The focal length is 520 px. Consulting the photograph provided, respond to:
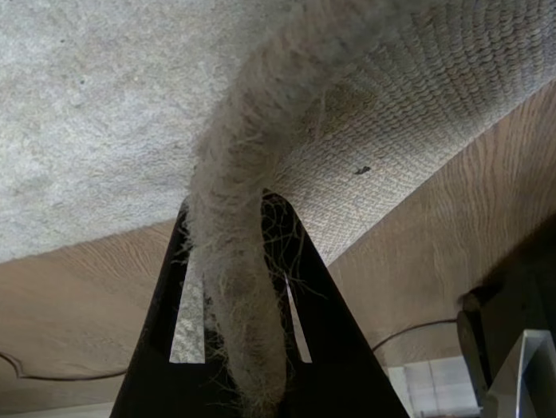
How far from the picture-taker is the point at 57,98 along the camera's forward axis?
0.978 ft

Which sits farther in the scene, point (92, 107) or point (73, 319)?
point (73, 319)

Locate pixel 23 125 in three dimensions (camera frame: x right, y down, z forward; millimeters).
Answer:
(-163, -54, 313)

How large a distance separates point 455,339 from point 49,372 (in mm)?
845

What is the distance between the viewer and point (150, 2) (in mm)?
251

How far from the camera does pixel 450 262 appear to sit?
68.7 centimetres

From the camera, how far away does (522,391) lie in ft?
2.02

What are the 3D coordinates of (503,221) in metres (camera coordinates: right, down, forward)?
(0.232, 0.014, 0.589)

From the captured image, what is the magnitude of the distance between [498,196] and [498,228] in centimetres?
8.3

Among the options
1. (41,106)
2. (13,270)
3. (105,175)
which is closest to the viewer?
(41,106)

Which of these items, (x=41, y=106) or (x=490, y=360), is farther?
(x=490, y=360)

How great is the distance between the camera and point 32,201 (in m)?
0.40

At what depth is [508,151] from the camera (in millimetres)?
453

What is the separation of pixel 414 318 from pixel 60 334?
23.30 inches

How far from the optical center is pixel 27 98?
0.29m

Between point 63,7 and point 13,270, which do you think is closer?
point 63,7

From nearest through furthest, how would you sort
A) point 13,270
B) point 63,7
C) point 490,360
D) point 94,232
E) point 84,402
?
point 63,7 < point 94,232 < point 13,270 < point 490,360 < point 84,402

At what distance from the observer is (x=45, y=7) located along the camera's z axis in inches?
9.50

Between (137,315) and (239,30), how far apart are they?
0.54 metres

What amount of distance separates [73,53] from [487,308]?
24.36 inches

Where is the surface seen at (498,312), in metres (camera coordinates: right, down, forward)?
(0.264, 0.127, 0.680)

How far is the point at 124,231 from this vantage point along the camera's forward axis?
1.528ft

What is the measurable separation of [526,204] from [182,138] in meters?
0.37
